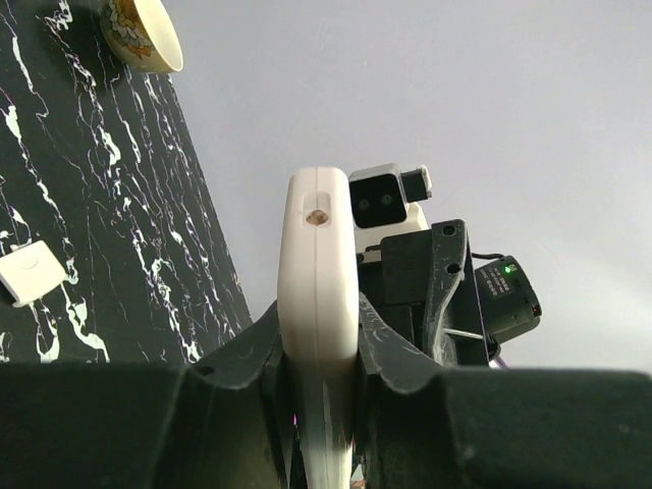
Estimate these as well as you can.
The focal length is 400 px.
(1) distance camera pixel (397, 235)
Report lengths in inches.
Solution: 11.2 in
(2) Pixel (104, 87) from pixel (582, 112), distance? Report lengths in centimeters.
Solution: 76.0 cm
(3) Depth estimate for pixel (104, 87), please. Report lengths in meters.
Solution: 0.452 m
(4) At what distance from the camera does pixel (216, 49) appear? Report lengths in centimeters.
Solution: 72.1 cm
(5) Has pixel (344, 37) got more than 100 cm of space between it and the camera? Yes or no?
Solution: no
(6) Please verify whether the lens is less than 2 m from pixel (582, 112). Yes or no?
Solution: yes
